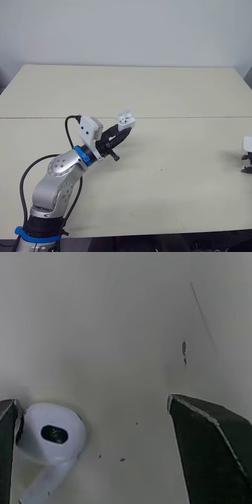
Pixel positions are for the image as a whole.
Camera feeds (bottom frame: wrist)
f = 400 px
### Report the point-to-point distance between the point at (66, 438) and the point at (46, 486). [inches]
distance from the point at (66, 438) to the point at (46, 486) is roughly 0.6 in

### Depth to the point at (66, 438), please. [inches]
From the lens, the point at (66, 438) is about 4.0 in away.

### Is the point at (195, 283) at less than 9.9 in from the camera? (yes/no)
Yes.

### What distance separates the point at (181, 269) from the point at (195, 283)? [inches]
Straight-line distance, the point at (181, 269) to the point at (195, 283): 0.2 in.

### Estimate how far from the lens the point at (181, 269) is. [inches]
From where the picture was taken, the point at (181, 269) is about 4.1 in away.

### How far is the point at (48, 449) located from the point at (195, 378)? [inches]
The point at (48, 449) and the point at (195, 378) are 1.8 in apart.

